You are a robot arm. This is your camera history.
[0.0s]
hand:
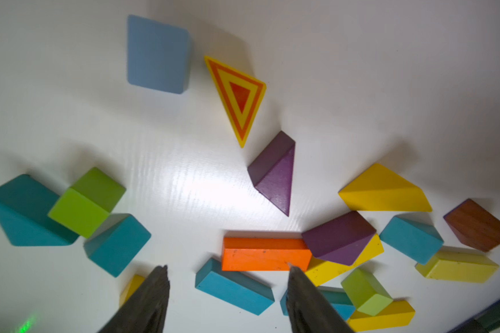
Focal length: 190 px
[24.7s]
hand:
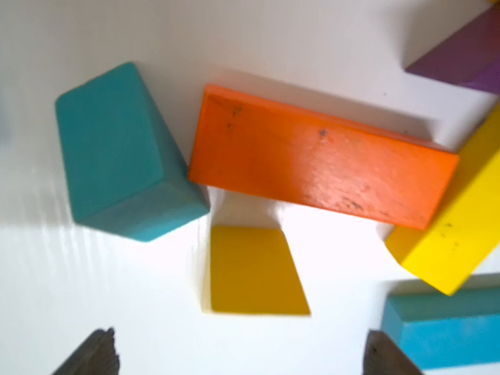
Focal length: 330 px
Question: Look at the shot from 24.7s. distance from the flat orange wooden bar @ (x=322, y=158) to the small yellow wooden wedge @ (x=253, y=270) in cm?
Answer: 4.1 centimeters

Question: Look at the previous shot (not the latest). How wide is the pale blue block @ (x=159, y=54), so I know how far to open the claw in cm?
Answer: roughly 3.2 centimeters

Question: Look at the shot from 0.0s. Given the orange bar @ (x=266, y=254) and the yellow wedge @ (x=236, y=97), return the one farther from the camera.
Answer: Probably the orange bar.

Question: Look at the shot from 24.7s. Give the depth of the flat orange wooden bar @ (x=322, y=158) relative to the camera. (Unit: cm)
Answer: That's 10.7 centimeters.

